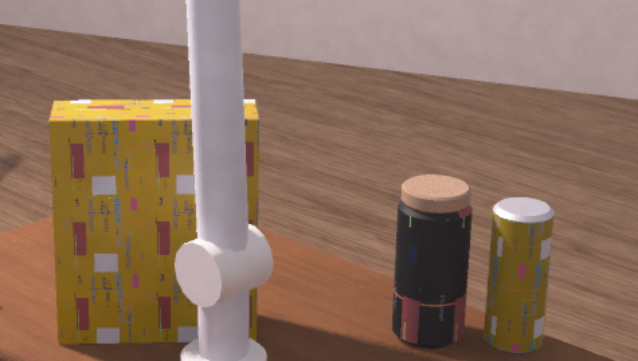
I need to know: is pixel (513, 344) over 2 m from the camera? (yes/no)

No

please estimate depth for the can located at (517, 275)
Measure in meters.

The camera's distance to the can located at (517, 275) comes out to 1.24 m.

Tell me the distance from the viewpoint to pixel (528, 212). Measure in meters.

In this image, the depth of pixel (528, 212) is roughly 1.23 m.

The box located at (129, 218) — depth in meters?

The distance between the lens and the box located at (129, 218) is 1.22 m.

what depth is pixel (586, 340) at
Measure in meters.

The range from the camera to pixel (586, 340) is 2.90 m.

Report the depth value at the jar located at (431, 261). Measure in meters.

The jar located at (431, 261) appears at a camera distance of 1.24 m.

